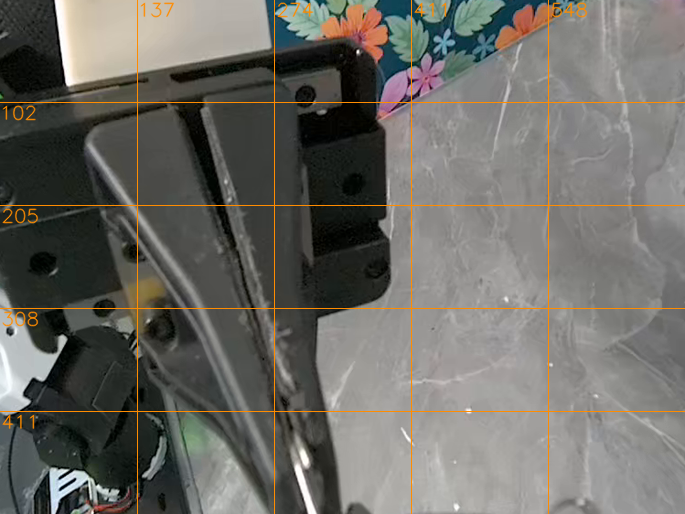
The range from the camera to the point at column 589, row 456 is 448 mm.
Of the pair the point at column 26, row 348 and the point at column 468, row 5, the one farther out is the point at column 468, row 5.
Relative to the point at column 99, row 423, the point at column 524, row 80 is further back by 282 mm.
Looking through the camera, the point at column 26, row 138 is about 126 mm away.
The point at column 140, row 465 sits 520 mm from the camera.
